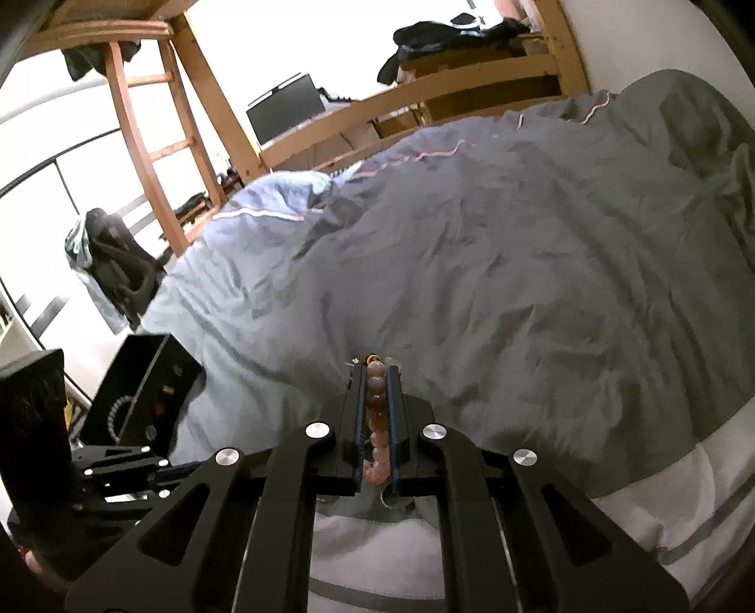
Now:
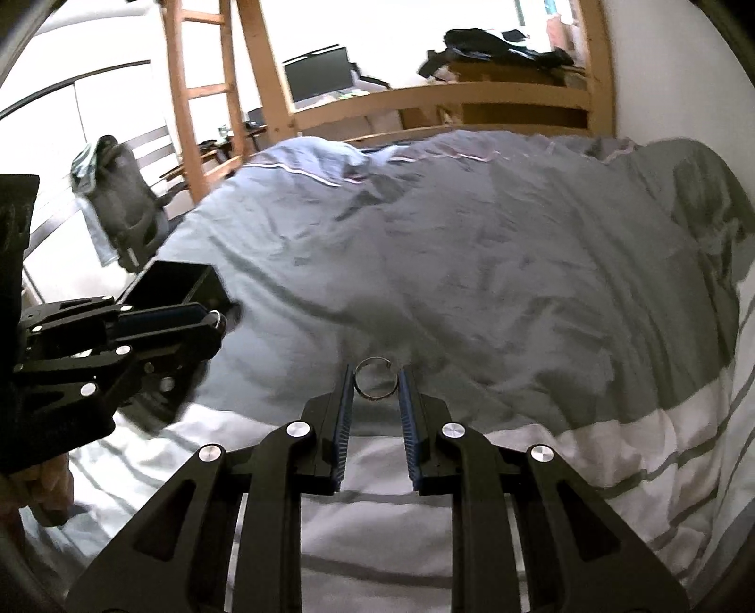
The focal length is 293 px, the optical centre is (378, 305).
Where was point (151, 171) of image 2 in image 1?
[146, 235]
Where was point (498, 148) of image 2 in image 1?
[463, 136]
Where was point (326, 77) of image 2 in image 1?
[297, 108]
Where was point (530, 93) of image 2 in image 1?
[492, 71]
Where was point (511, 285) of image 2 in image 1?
[478, 301]
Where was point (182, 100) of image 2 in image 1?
[145, 165]
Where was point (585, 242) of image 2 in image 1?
[572, 219]
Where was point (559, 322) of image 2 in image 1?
[540, 344]
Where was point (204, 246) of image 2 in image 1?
[177, 311]
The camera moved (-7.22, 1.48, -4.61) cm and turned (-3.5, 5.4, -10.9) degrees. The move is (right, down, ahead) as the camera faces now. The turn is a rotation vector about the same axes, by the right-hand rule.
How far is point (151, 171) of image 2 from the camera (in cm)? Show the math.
Same point in image 1: (146, 235)
Lens distortion: too large to triangulate
Depth ≈ 172.5 cm
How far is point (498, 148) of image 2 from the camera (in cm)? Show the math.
Same point in image 1: (463, 136)
Lens distortion: too large to triangulate
Depth ≈ 51.0 cm
